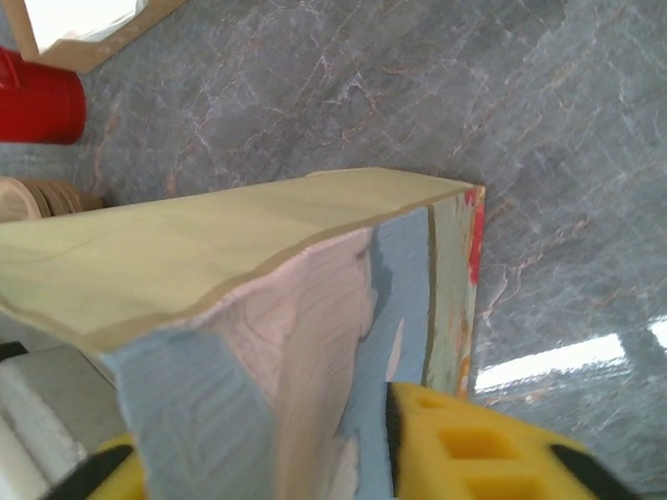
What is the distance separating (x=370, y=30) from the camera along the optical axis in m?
0.284

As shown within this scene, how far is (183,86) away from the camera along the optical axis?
1.208 ft

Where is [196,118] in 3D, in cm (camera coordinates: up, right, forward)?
(11.7, -12.8, 36.8)

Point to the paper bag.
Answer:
(262,240)

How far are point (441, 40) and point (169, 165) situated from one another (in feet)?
0.889

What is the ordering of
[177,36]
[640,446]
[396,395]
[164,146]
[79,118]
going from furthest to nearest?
[79,118] > [164,146] > [177,36] > [640,446] > [396,395]

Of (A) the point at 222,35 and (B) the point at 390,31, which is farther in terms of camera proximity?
(A) the point at 222,35

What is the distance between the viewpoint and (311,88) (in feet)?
1.025

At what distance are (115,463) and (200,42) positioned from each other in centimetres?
37.0

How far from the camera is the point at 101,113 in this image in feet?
1.391

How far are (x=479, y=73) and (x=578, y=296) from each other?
155mm

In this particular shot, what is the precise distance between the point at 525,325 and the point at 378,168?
0.148m

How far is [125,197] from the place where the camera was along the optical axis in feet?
1.416

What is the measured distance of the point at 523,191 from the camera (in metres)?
0.260

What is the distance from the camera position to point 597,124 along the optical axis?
236 mm

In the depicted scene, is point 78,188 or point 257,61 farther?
point 78,188

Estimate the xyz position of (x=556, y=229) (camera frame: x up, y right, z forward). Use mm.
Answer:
(11, 138, 256)

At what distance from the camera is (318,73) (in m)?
0.307
